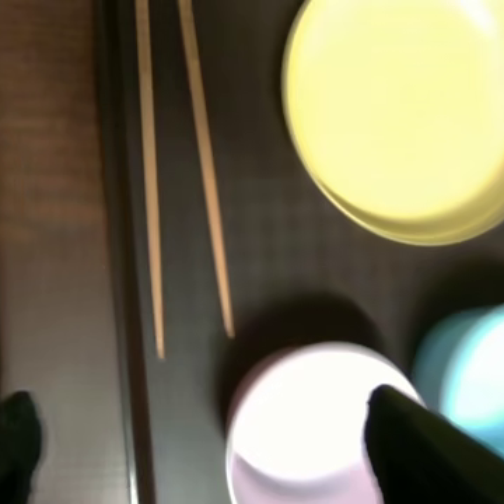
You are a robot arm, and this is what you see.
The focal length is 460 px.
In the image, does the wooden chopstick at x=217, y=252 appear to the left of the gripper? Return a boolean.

False

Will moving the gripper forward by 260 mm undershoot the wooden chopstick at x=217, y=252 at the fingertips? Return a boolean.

False

